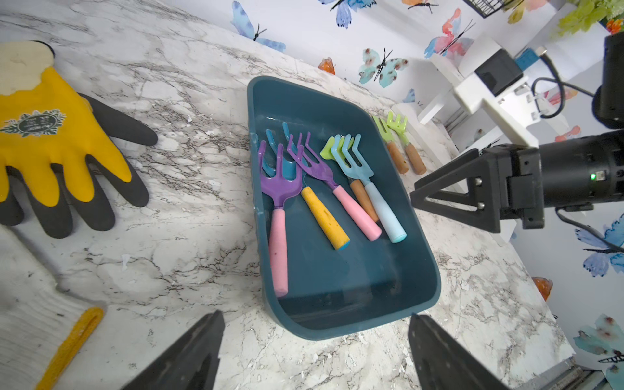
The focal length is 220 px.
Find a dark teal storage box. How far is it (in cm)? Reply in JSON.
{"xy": [360, 287], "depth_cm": 31.4}
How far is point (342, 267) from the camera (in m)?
0.318
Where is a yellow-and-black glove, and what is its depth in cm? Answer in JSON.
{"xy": [57, 126], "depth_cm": 22.3}
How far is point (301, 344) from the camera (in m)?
0.248
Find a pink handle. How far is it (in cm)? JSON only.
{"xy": [362, 220], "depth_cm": 35.6}
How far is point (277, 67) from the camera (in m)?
0.508
